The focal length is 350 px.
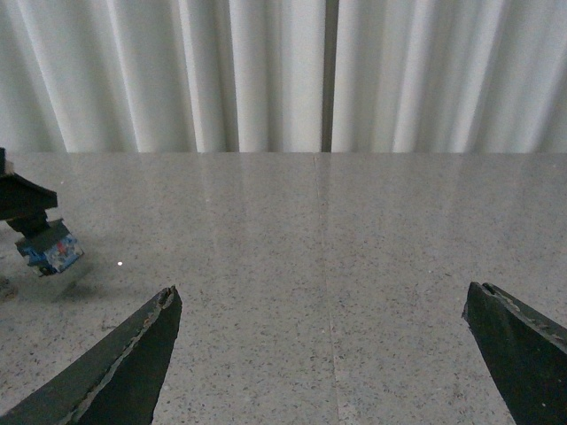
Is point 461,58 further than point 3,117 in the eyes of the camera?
No

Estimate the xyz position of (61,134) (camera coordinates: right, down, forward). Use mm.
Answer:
(-439, -163, 690)

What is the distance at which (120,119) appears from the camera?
0.709m

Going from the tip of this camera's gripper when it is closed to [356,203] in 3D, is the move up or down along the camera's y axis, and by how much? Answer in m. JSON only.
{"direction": "up", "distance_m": 0.041}

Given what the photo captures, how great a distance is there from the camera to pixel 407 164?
24.20 inches

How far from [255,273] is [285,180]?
0.231m

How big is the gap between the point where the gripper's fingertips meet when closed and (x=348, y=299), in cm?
23.9

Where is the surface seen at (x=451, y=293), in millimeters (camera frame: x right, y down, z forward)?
(159, 73, 333)

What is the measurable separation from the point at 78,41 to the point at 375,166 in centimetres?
56.9

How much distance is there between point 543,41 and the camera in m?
0.591

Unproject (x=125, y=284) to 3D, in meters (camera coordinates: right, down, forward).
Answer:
(-0.156, 0.067, 0.346)

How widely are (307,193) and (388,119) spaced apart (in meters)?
0.271

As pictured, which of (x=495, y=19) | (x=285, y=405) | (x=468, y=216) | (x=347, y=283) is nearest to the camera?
(x=285, y=405)

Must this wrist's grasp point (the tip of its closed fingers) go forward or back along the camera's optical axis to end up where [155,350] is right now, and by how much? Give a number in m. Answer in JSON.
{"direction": "back", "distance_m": 0.017}

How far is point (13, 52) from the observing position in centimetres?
64.1

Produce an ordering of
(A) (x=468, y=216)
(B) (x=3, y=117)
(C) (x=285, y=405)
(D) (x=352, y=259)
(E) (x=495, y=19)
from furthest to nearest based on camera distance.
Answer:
(B) (x=3, y=117) → (E) (x=495, y=19) → (A) (x=468, y=216) → (D) (x=352, y=259) → (C) (x=285, y=405)

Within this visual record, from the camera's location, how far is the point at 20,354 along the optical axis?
27.5cm

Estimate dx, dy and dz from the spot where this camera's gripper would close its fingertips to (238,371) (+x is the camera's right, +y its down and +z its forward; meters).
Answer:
(-0.042, 0.093, 0.162)

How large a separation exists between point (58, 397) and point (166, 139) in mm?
701

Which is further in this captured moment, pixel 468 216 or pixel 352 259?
pixel 468 216

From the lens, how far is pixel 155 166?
1.993 feet

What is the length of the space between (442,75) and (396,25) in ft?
0.416

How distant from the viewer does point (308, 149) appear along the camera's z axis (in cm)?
69.6

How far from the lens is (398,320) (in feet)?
0.997

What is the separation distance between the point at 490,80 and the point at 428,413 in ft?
1.937

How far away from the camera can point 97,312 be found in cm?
31.4

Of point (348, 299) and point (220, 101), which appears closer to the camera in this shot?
point (348, 299)
